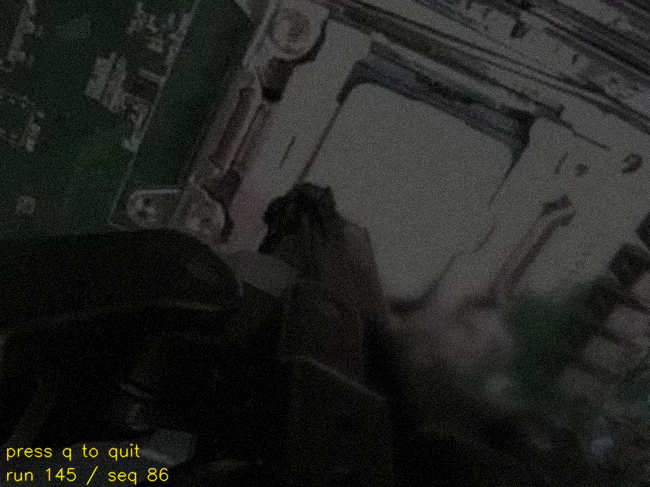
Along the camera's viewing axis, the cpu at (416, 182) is 20 centimetres out.
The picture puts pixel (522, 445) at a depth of 12 centimetres.
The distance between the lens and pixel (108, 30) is 18 centimetres.
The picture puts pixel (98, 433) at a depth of 10 centimetres.
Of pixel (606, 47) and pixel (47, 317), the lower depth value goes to pixel (47, 317).
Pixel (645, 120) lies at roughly 20 centimetres from the camera.
